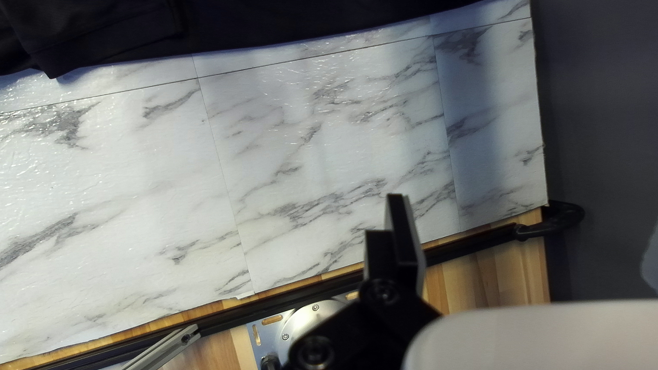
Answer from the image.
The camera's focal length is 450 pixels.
Q1. From where this photo was taken, how far away is the shirt at (x=289, y=6)? Round it.
A1. 54 centimetres from the camera.

Q2. Which is more close to camera, point (x=430, y=206) or point (x=174, y=343)?
A2. Point (x=174, y=343) is closer.

Q3. is point (x=23, y=129) nearer to camera compared to point (x=336, y=253)
A3. yes

Q4. Give me the range from the camera to point (x=156, y=149). Round it.
A4. It's roughly 53 centimetres from the lens.

